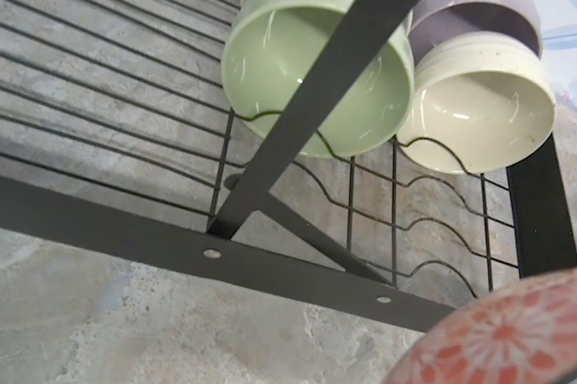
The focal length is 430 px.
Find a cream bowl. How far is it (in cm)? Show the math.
Location: (484, 98)
Opposite edges: (462, 172), (504, 34)
Span in pixels = sqrt((504 - 462)^2 + (172 - 34)^2) = 144 px
Real span ≈ 11.1 cm
Depth = focal length * real span / span in pixels = 430 * 11.1 / 144 = 33.1 cm
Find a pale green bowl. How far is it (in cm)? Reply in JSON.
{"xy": [273, 42], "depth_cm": 27.0}
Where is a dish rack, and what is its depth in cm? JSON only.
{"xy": [44, 2], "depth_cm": 26.9}
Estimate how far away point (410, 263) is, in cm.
33.5
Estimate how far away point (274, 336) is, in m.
0.27
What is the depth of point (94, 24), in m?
0.28
